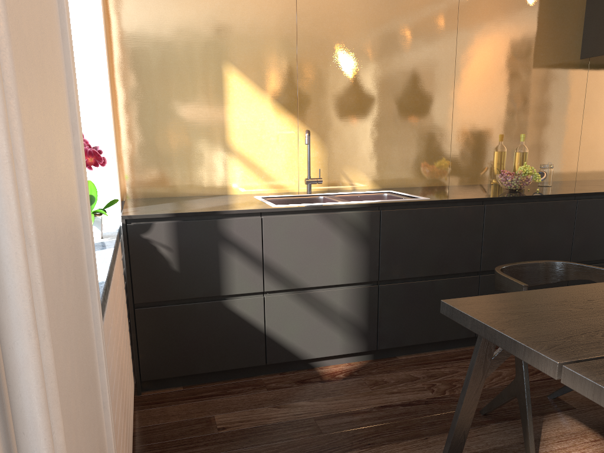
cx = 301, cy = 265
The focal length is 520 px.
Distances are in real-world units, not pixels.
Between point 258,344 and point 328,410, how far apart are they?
0.52 meters

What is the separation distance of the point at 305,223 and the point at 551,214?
1.49m

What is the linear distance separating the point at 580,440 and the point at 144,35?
289cm

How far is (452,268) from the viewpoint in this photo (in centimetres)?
291

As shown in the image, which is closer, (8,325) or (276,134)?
(8,325)

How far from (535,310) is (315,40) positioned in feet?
7.14

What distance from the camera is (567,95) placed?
369cm

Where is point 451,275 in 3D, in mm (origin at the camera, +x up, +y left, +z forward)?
(-57, -844, 2943)

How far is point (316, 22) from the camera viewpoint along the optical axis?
3.08m

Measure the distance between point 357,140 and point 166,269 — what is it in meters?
1.54

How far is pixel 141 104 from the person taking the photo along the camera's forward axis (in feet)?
9.54

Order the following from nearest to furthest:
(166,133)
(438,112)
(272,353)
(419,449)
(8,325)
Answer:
1. (8,325)
2. (419,449)
3. (272,353)
4. (166,133)
5. (438,112)

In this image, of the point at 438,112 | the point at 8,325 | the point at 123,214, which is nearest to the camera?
the point at 8,325

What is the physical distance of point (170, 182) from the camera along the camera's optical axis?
10.0ft

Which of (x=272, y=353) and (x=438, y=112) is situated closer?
(x=272, y=353)

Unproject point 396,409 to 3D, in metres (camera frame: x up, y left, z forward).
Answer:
(-0.66, -0.44, 2.40)

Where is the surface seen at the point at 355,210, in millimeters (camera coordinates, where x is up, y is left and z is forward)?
(283, -275, 2686)

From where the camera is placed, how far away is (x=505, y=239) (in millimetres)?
2967

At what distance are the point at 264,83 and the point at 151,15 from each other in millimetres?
703

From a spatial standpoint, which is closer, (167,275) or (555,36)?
(167,275)

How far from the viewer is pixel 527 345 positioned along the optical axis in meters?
1.38

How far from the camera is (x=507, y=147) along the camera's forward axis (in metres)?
3.64

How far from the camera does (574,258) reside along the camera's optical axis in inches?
124
